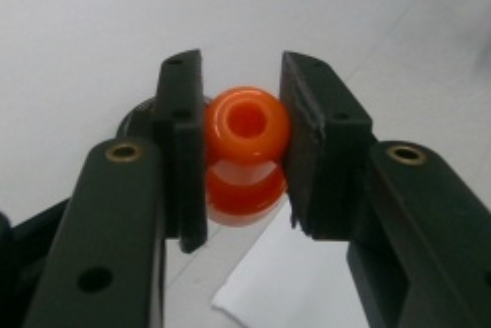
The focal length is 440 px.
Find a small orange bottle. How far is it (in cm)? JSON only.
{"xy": [248, 127], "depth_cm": 10.5}
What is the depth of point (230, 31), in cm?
31.0
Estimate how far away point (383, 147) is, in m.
0.079
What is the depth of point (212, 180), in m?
0.105
